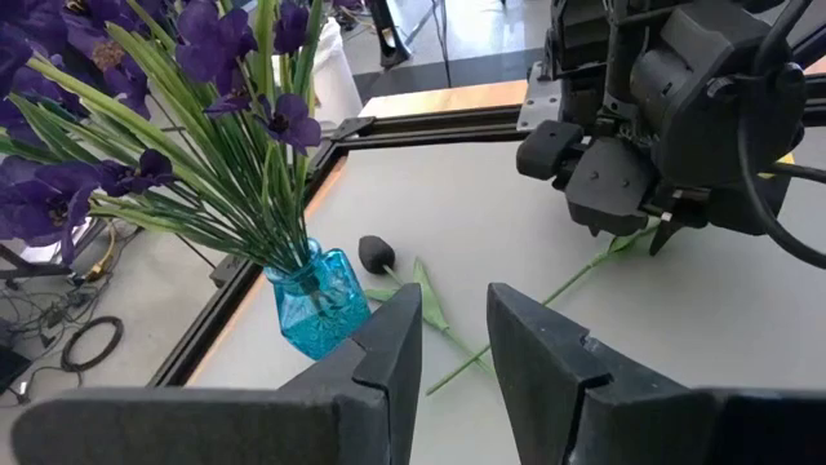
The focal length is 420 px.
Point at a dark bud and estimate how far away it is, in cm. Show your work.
Pixel: (376, 252)
Edges: (376, 237), (376, 274)
Span in pixels = 274 - 237 = 37 px
Physical span ~ 4.0 cm
Depth = focal length * physical span / span in pixels = 420 * 4.0 / 37 = 45.4 cm
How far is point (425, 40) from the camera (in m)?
3.282
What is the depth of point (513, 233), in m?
0.432
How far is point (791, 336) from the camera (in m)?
0.291
